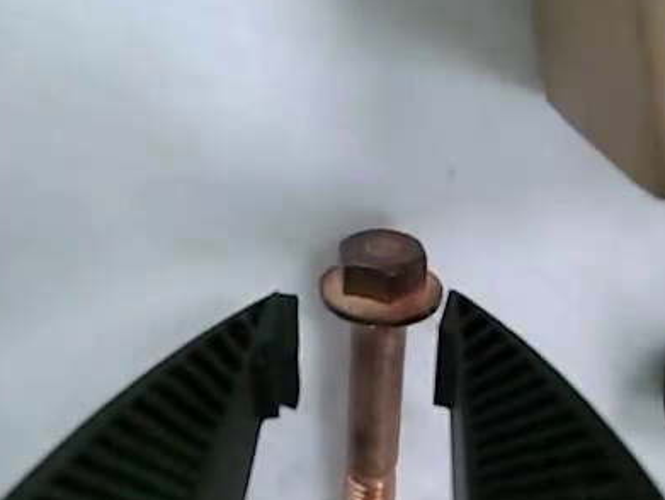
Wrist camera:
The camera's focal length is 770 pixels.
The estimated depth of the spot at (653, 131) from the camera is 81 mm.
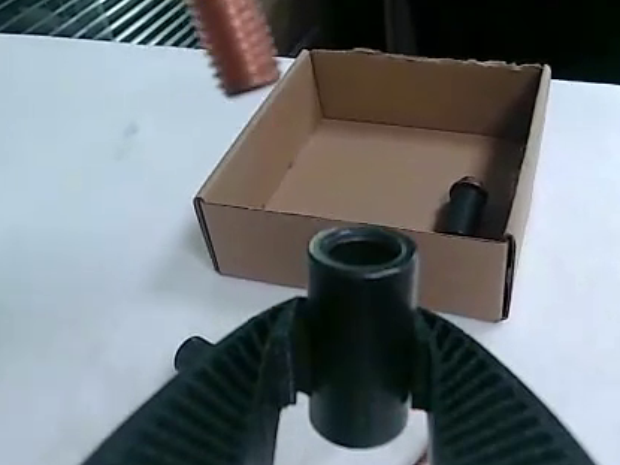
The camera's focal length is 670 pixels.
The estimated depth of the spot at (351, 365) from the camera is 127 mm.
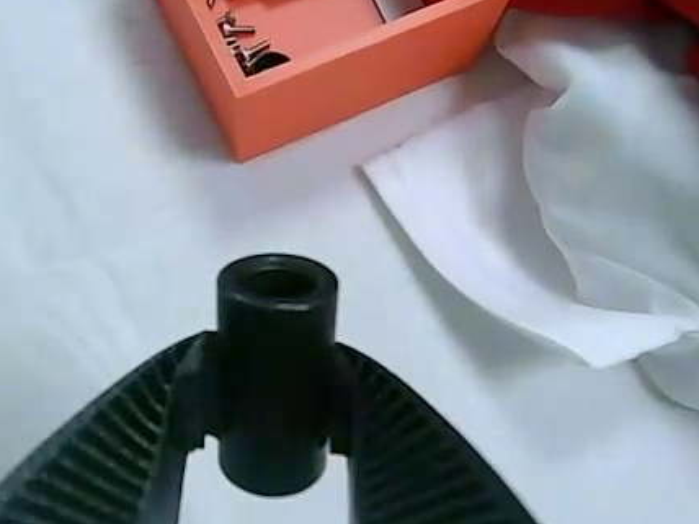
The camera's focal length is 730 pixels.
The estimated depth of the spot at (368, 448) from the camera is 105 mm.
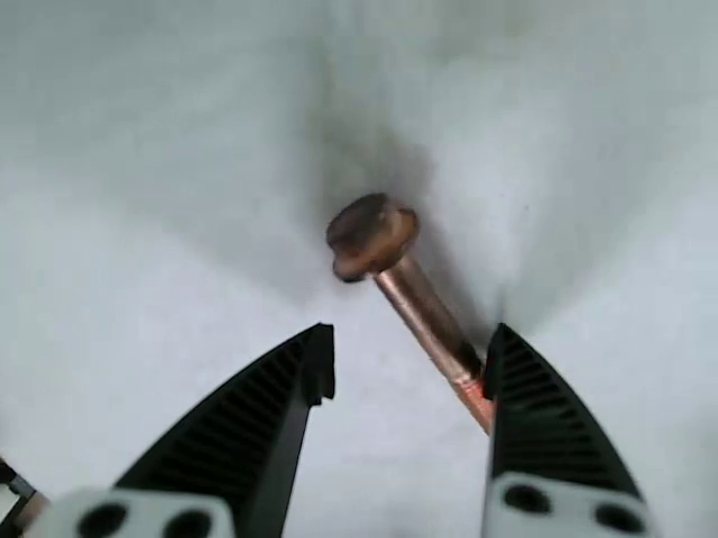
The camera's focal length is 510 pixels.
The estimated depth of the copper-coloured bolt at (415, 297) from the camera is 116 mm.
